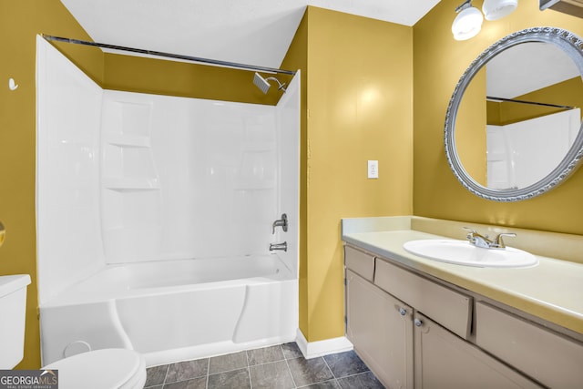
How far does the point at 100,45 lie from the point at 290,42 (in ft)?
4.43

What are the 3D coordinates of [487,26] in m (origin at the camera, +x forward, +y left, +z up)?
(1.30, -1.07, 0.92)

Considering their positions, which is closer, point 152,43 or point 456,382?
point 456,382

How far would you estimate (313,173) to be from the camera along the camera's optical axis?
1.58m

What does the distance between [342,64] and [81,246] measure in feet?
7.57

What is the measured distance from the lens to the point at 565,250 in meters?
0.96

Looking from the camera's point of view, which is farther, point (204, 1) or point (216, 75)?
point (216, 75)

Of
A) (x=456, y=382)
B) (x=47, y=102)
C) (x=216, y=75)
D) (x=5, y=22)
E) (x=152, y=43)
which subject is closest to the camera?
(x=456, y=382)

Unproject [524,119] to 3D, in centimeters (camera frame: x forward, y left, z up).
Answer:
(114, -112, 36)

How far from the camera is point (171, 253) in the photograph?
2.29 metres

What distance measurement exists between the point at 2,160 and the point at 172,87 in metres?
1.51

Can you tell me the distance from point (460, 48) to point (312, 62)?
2.95 ft

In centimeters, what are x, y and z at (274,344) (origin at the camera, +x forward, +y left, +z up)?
(173, 12, -109)

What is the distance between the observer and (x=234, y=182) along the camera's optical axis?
8.07 feet

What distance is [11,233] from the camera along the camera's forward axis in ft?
3.92

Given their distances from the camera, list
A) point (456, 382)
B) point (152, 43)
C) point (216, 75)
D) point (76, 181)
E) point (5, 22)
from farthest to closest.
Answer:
point (216, 75)
point (152, 43)
point (76, 181)
point (5, 22)
point (456, 382)

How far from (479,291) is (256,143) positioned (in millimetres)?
2169

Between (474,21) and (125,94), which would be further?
(125,94)

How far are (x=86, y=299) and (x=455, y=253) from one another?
6.86 feet

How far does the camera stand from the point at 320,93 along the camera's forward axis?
1599mm

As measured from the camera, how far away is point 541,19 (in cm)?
107

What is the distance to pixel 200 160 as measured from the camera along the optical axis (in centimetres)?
237

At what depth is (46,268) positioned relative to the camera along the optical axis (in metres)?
1.39
